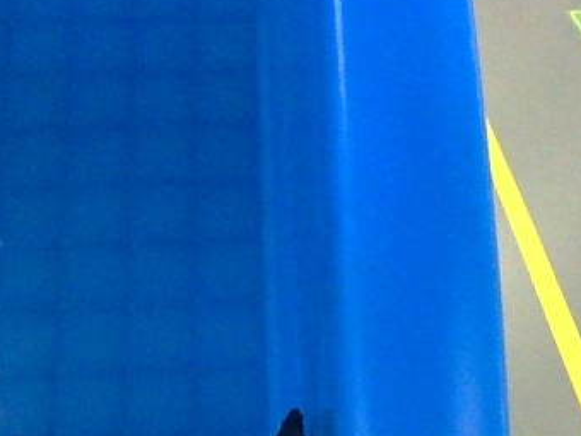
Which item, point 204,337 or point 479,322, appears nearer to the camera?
point 479,322

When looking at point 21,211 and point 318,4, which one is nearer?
point 318,4

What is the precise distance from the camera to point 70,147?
9.41 inches

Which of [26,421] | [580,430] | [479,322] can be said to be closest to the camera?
[479,322]

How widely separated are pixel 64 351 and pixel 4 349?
0.018 m

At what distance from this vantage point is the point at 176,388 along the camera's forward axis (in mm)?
212

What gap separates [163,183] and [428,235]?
0.180 m

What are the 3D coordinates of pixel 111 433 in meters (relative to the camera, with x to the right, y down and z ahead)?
(-0.055, 0.066, 0.207)

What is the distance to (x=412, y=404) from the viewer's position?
2.48 inches

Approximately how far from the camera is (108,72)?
249mm

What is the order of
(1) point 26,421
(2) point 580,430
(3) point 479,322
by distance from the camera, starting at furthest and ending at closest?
(2) point 580,430, (1) point 26,421, (3) point 479,322

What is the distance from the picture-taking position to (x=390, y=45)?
71mm

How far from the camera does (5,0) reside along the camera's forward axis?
0.256 meters

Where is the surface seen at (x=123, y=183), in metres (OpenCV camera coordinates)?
(-0.056, -0.011, 0.236)

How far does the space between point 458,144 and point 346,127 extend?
1.1cm

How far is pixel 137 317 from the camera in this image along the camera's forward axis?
0.220 meters

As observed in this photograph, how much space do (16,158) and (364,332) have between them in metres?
0.202

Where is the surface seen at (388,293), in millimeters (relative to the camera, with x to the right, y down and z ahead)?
(9, 7, 65)

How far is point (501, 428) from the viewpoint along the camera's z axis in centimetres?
6.3

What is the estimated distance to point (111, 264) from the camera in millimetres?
226

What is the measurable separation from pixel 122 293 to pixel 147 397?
0.114 feet

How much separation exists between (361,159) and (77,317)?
17.3 cm

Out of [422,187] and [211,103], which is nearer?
[422,187]
